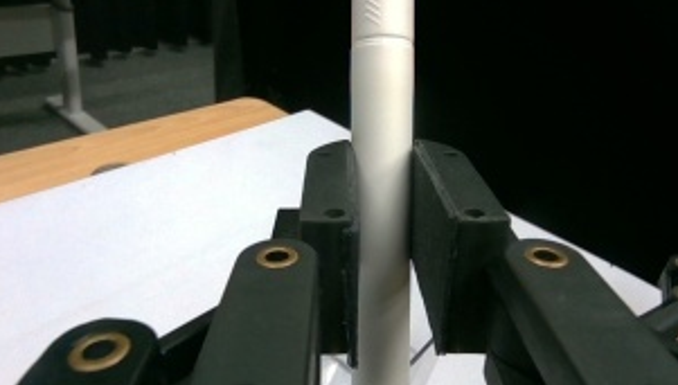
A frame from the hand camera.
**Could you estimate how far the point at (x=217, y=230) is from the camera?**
approximately 0.383 m

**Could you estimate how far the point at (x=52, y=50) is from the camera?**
approximately 1.554 m

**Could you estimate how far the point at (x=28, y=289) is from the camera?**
approximately 0.301 m

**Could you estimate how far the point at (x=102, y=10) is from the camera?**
approximately 1.985 m

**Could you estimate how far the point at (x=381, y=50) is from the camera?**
approximately 0.095 m

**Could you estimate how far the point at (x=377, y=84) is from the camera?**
approximately 0.094 m

